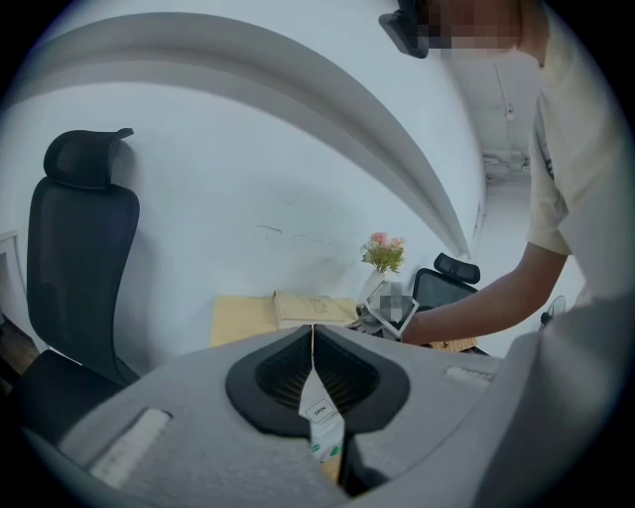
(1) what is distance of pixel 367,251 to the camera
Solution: About 0.516 m.
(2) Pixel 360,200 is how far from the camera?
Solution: About 0.614 m.
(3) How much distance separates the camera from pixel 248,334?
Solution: About 0.338 m.
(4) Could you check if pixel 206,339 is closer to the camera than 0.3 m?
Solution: Nope.
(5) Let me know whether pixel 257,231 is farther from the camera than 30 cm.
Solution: Yep.
